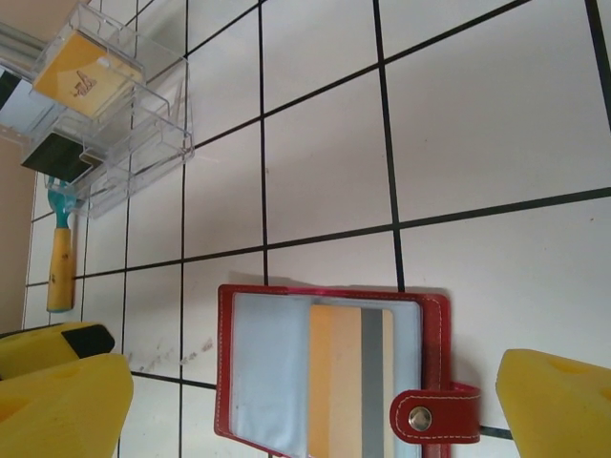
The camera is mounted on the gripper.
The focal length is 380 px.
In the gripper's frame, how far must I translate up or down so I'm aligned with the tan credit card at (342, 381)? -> Down: 9.3 cm
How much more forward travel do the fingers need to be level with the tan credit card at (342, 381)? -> Around 8.1 cm
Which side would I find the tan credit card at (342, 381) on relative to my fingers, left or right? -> Right
